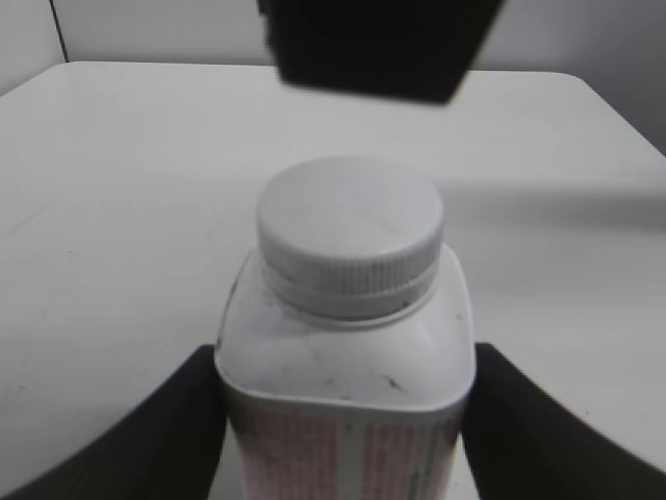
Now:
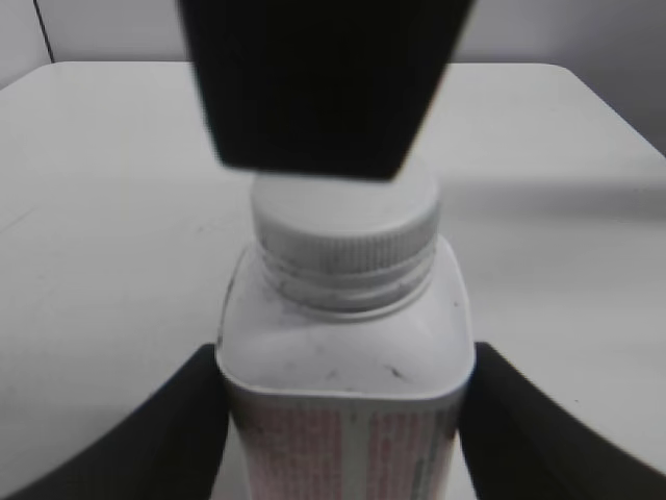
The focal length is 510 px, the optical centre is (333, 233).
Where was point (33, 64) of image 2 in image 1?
[47, 63]
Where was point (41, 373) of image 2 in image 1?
[46, 367]
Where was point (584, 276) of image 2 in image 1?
[590, 285]
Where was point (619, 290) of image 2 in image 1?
[626, 299]
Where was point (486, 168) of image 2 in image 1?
[494, 174]
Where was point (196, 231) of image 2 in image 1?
[203, 231]
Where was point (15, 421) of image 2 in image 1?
[19, 414]
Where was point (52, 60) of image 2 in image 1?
[66, 60]
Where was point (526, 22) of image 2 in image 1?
[537, 30]
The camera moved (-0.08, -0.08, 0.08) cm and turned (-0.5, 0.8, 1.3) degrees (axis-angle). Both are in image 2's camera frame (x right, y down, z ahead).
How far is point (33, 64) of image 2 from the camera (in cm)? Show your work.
Same point in image 1: (47, 63)
Lens distortion: small
Without the rotation = (47, 63) rotated by (0.5, -0.8, -1.3) degrees = (33, 63)
Parallax in y = 63 − 64 = -1 px, too small to triangulate
Depth by eye ≈ 58.0 cm
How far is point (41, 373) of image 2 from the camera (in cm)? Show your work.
Same point in image 1: (46, 367)
Lens distortion: small
Without the rotation = (46, 367) rotated by (0.5, -0.8, -1.3) degrees = (40, 370)
Parallax in y = 370 − 373 = -3 px, too small to triangulate
Depth by eye ≈ 22.4 cm
